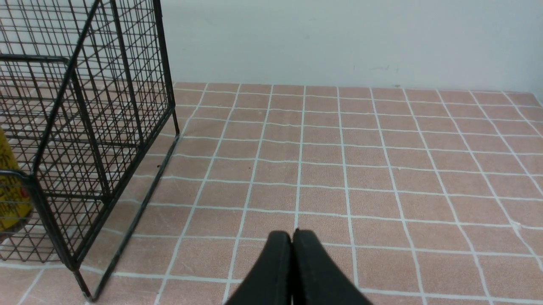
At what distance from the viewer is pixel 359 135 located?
0.486m

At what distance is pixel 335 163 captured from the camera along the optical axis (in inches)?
17.15

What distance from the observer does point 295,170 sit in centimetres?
42.4

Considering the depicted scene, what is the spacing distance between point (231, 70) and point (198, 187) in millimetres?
263

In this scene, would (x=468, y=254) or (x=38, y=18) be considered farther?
(x=38, y=18)

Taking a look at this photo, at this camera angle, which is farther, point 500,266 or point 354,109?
point 354,109

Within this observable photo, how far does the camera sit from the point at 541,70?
1.878ft

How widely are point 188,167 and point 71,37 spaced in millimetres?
317

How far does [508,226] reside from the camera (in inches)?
14.21

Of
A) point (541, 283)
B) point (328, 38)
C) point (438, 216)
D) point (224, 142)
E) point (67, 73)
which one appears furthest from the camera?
point (328, 38)

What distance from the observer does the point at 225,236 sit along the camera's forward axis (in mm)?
343

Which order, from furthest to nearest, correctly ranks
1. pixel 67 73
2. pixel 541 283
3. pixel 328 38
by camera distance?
pixel 328 38, pixel 541 283, pixel 67 73

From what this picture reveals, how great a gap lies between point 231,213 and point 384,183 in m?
0.165

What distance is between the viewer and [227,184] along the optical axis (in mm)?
402

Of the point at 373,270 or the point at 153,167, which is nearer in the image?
the point at 373,270

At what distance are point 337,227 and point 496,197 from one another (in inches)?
6.95

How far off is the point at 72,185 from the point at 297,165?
23.1cm

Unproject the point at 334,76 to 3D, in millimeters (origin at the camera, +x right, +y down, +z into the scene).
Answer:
(97, -125, 598)

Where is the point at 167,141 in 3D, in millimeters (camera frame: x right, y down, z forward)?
(-126, -18, 467)

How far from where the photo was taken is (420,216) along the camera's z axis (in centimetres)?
36.9

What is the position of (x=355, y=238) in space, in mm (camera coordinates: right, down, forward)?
(74, 73, 343)

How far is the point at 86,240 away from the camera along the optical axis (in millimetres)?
279

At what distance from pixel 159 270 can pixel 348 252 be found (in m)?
0.157
